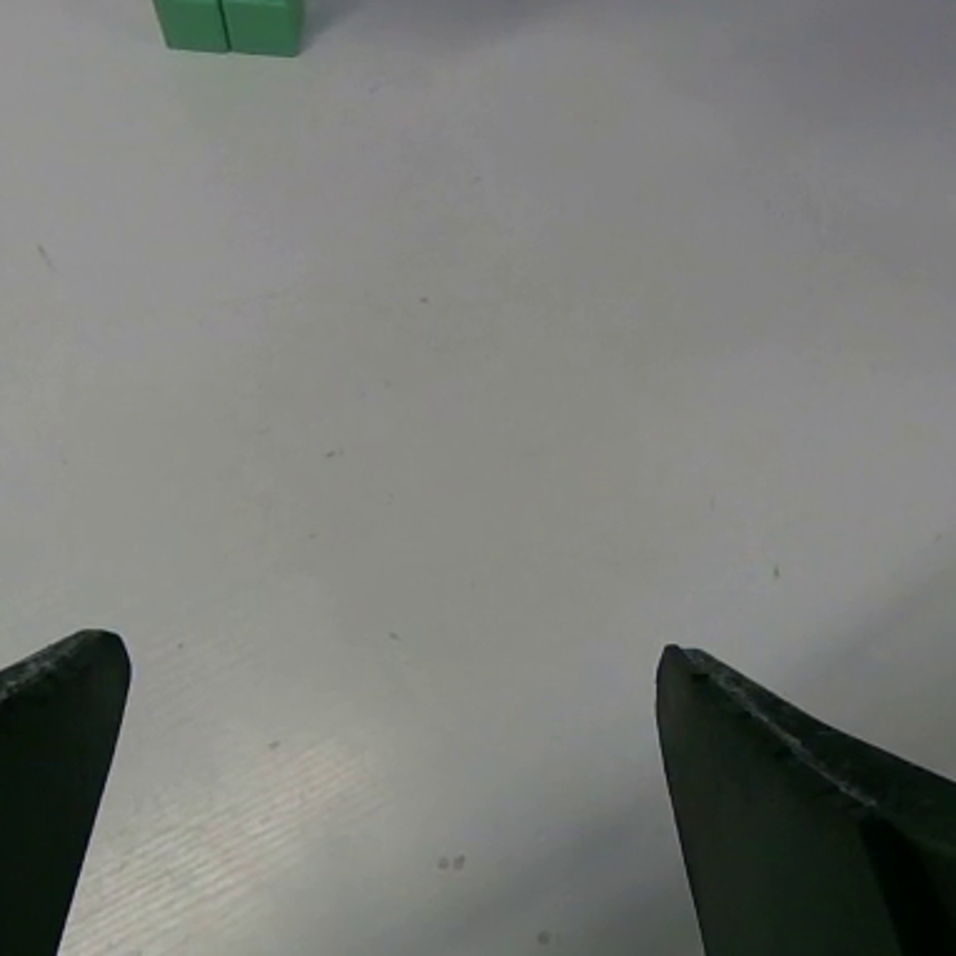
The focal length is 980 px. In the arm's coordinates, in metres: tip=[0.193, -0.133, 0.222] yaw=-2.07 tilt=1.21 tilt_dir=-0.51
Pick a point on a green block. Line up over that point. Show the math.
Green block: at (188, 16)
Going straight down, the gripper lands at: (394, 787)
Gap right in the picture ~ -0.095 m
Gap up in the picture ~ 0.324 m
Picture right, in the arm's axes = (cos(yaw), sin(yaw)) = (cos(-2.07), sin(-2.07)) = (-0.479, -0.878)
Picture up, in the arm's axes = (-sin(yaw), cos(yaw)) = (0.878, -0.479)
Move = gap right * picture right + gap up * picture up = -0.095 * (-0.479, -0.878) + 0.324 * (0.878, -0.479) = (0.330, -0.072) m
New position = tip + move = (0.193, -0.133) + (0.330, -0.072) = (0.523, -0.205) m
Length of the move = sqrt(0.330**2 + (-0.072)**2) = 0.338 m
Lined up before moving (within 0.02 m)? 0.338 >= 0.02, so no
